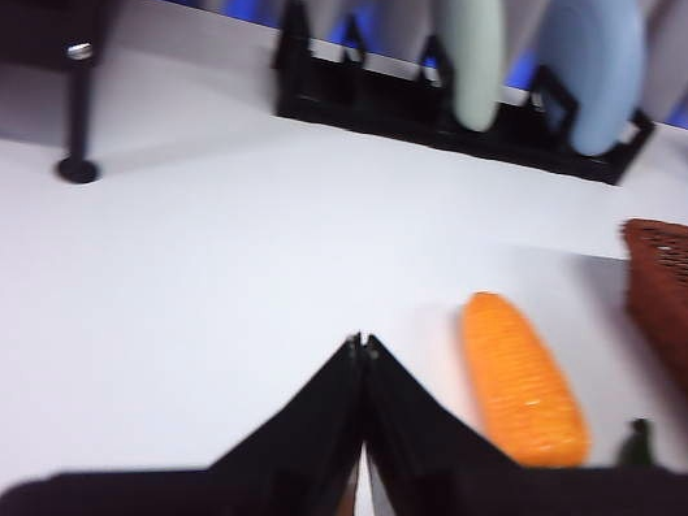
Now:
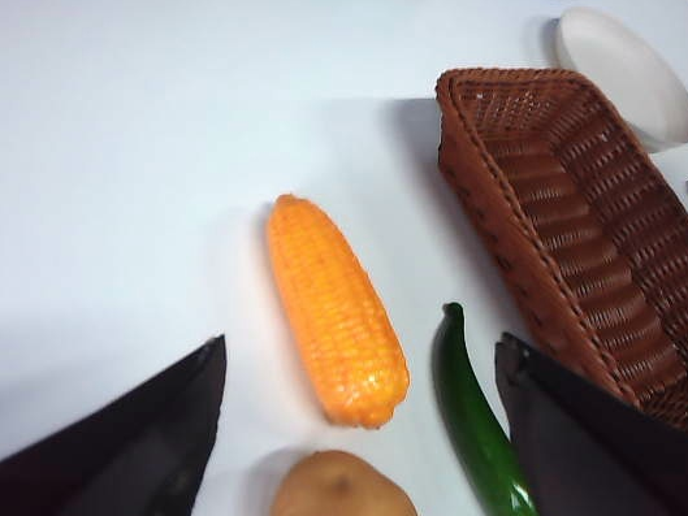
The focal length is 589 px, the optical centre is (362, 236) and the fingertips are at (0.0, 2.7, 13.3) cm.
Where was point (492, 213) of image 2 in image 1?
[683, 344]
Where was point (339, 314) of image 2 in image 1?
[523, 371]
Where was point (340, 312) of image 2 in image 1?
[524, 369]
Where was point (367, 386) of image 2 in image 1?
[548, 433]
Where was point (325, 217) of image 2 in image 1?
[515, 305]
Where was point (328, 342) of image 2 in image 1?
[511, 393]
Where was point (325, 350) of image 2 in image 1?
[508, 399]
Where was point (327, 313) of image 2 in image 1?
[511, 370]
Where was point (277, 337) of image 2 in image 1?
[465, 400]
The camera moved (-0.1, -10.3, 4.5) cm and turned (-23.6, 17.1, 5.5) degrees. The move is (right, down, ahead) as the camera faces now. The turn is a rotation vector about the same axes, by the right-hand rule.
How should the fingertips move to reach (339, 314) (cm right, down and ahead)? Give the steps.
In image 1: (523, 371)
Lens distortion: small
Corrected for the turn = (523, 371) rotated by (23.6, -17.1, -5.5) degrees = (341, 116)
Disparity in y = 116 − 314 = -198 px
Pixels from centre = 116 − 236 = -120 px
Depth = (focal length × move down − pixels from centre × move ahead) / disparity = (589 × (-10.3) − (-120) × 4.5) / (-198) = (-6066.7 − (-540)) / (-198) = -5526.7 / (-198) = 27.9 cm
Right of the camera = (x − centre x) × depth / focal length = (339 − 362) × 27.9 / 589 = -1.1 cm
Down from the camera = (y − centre y) × depth / focal length = (314 − 236) × 27.9 / 589 = 3.7 cm
From the fingertips = (right, down, depth) − fingertips = (-1.1, 3.7, 27.9) − (0.0, 2.7, 13.3) = (-1.1, 1.0, 14.6) cm
Between the fingers? no
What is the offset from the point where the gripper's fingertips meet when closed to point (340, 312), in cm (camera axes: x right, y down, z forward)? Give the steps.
In image 1: (524, 369)
Lens distortion: small
Corrected for the turn = (524, 369) rotated by (23.6, -17.1, -5.5) degrees = (342, 114)
Disparity in y = 114 − 312 = -198 px
Pixels from centre = 114 − 236 = -122 px
Depth = (focal length × move down − pixels from centre × move ahead) / disparity = (589 × (-10.3) − (-122) × 4.5) / (-198) = (-6066.7 − (-549)) / (-198) = -5517.7 / (-198) = 27.9 cm
Right of the camera = (x − centre x) × depth / focal length = (340 − 362) × 27.9 / 589 = -1.0 cm
Down from the camera = (y − centre y) × depth / focal length = (312 − 236) × 27.9 / 589 = 3.6 cm
From the fingertips = (right, down, depth) − fingertips = (-1.0, 3.6, 27.9) − (0.0, 2.7, 13.3) = (-1.0, 0.9, 14.6) cm
Between the fingers? no
